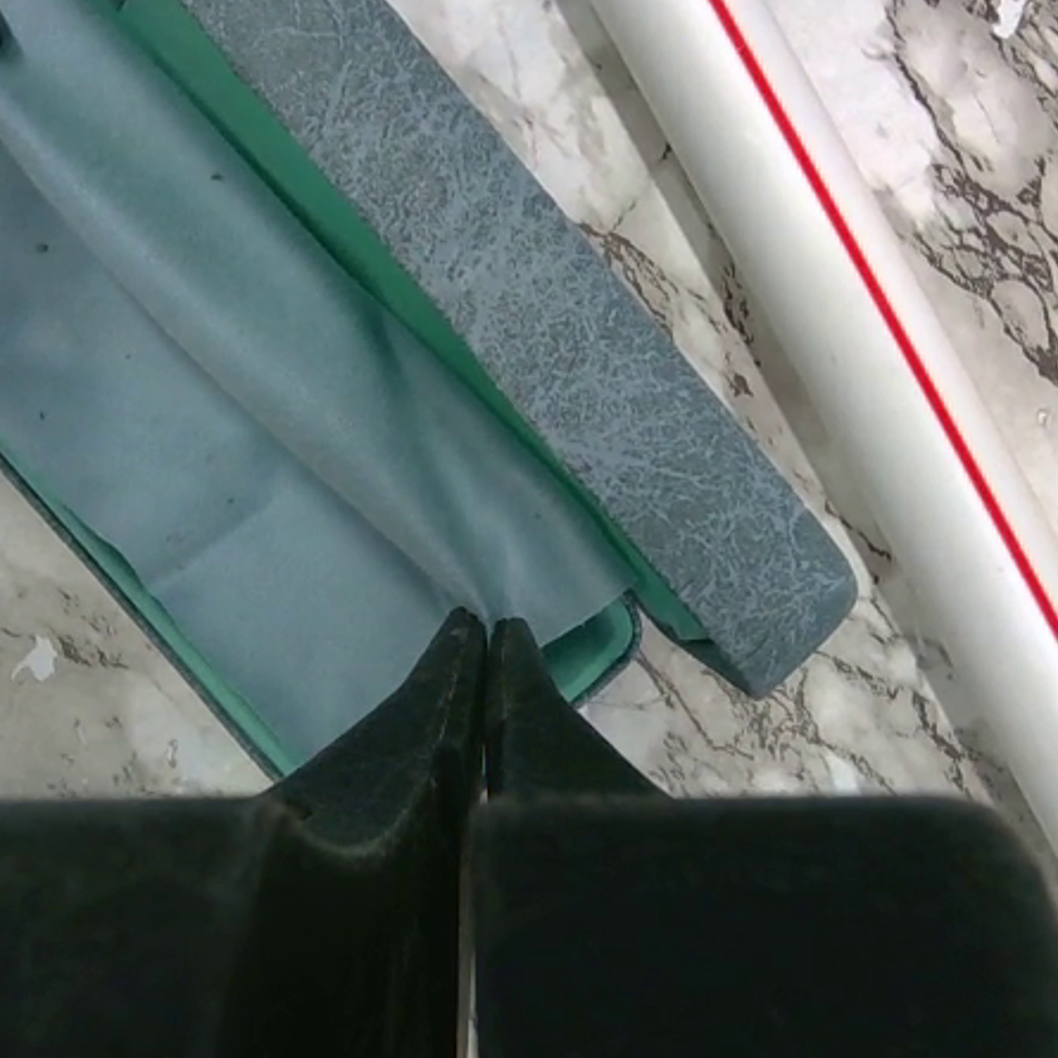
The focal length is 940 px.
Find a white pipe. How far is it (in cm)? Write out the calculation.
Pixel: (754, 141)
Opposite edges: (884, 530), (1012, 461)
Span in the image = √((1012 - 884)² + (530 - 461)²) = 145 px
Real span ≈ 2.3 cm
Depth = focal length × real span / span in the image = 940 × 2.3 / 145 = 14.9 cm
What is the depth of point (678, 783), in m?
0.177
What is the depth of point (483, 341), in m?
0.092
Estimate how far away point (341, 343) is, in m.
0.143
